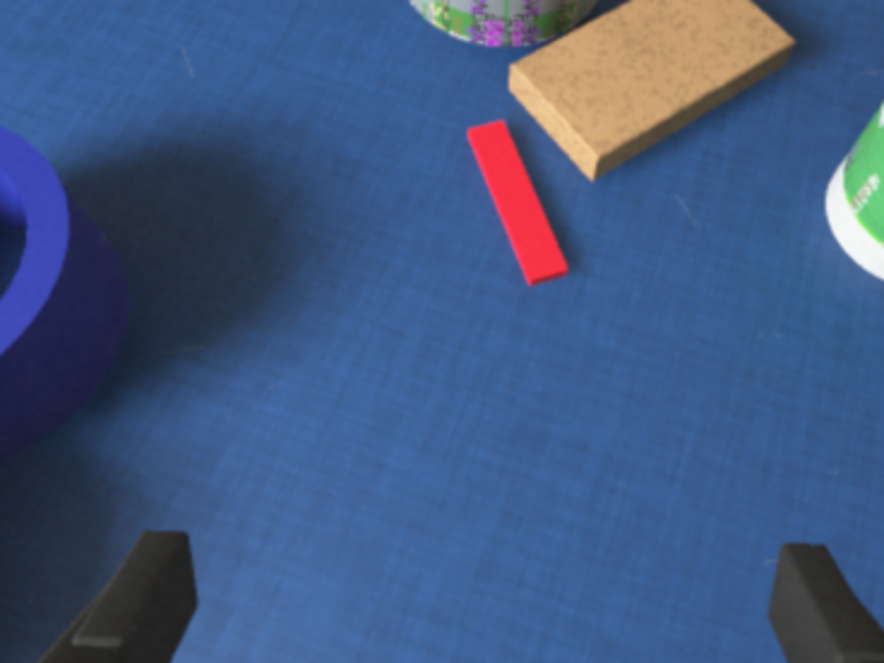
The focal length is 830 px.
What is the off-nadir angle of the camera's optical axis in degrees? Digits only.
24
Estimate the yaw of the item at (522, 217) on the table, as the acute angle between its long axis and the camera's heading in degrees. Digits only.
14
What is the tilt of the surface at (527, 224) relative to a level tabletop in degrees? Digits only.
0
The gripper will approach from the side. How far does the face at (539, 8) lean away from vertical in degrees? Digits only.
0
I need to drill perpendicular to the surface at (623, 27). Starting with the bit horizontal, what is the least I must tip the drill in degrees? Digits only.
90
